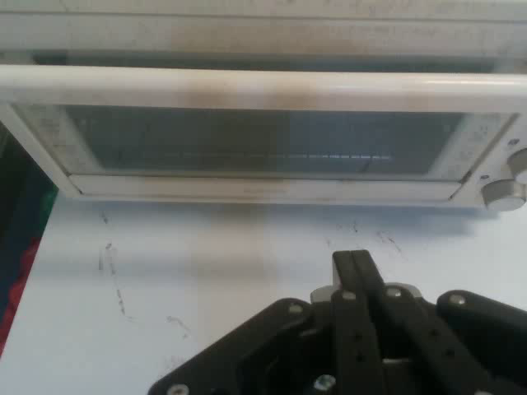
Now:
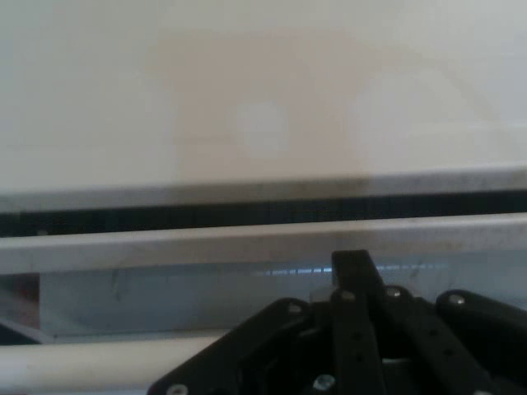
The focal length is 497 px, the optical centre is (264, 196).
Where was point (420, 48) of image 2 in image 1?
out of view
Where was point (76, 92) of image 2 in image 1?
out of view
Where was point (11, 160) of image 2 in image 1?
out of view
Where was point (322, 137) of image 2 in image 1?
out of view
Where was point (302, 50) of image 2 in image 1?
out of view
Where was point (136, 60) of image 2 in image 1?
out of view
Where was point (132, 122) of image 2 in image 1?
out of view
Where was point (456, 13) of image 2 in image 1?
out of view
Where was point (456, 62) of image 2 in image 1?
out of view
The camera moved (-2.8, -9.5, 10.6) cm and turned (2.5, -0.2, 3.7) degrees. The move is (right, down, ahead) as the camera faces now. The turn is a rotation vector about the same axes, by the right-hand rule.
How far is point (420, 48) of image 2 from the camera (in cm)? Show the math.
In image 1: out of view, so can't triangulate
Estimated depth ≈ 21.8 cm
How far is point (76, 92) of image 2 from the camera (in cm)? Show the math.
In image 1: out of view, so can't triangulate
Estimated depth ≈ 21.3 cm
